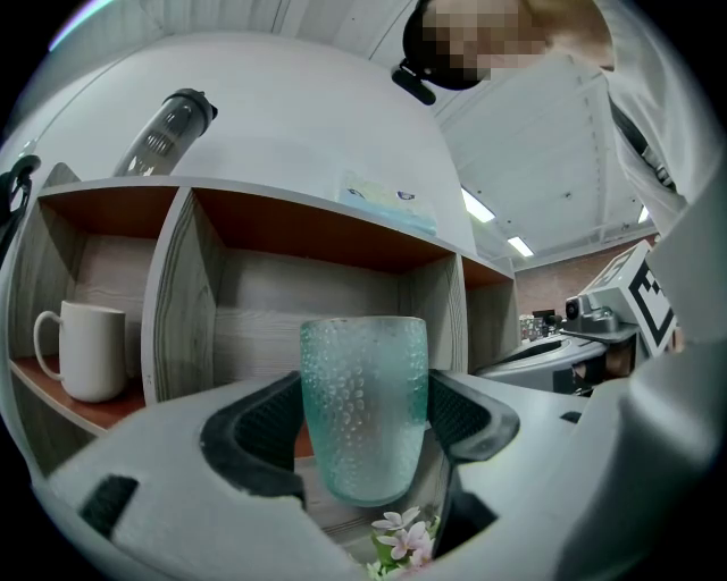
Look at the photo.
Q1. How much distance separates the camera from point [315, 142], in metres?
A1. Approx. 0.291 m

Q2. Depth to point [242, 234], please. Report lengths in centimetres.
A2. Approx. 17.1 cm

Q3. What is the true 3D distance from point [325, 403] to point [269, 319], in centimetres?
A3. Approx. 17.7 cm

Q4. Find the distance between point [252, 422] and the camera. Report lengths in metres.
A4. Approx. 0.054 m

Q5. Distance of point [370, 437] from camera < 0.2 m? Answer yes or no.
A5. Yes

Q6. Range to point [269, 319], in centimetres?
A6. Approx. 21.8 cm

